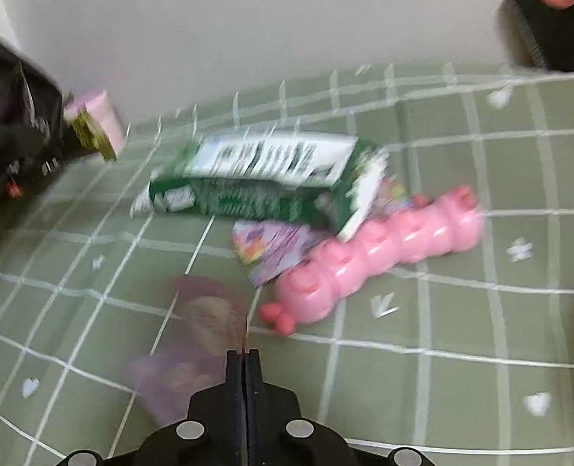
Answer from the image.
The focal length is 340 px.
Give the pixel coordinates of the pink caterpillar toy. [384, 253]
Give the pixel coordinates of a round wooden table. This photo doesn't show any round wooden table.
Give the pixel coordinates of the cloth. [491, 347]
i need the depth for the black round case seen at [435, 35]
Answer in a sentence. I don't see any black round case in this image.
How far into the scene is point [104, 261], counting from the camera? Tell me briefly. About 21.2 centimetres.
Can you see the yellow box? no
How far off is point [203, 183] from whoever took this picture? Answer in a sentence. The depth is 21.6 centimetres.
